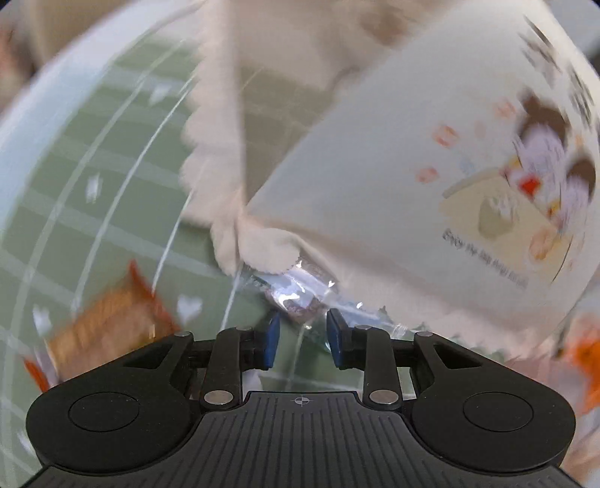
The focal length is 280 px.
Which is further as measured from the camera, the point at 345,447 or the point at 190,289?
the point at 190,289

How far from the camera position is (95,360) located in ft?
0.340

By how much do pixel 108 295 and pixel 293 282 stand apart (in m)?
0.107

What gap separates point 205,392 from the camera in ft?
0.203

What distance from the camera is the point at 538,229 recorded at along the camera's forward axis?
15.4 cm

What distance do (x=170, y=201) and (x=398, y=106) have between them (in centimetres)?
14.4

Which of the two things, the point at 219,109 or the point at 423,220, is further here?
the point at 219,109

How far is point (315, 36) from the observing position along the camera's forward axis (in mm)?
270

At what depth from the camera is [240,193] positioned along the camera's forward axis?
0.560 ft

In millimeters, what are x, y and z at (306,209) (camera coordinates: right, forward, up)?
(4, 165, 24)

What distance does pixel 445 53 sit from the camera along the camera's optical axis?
100 millimetres

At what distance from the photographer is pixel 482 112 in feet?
0.378

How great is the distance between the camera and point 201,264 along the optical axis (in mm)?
159

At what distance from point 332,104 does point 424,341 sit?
22.1 cm

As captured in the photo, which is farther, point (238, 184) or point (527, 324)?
point (527, 324)

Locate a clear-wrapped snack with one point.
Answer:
(296, 297)

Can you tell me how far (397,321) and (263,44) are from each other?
291 millimetres

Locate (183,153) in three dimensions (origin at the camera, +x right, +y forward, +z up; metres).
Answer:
(-0.080, 0.175, 0.066)
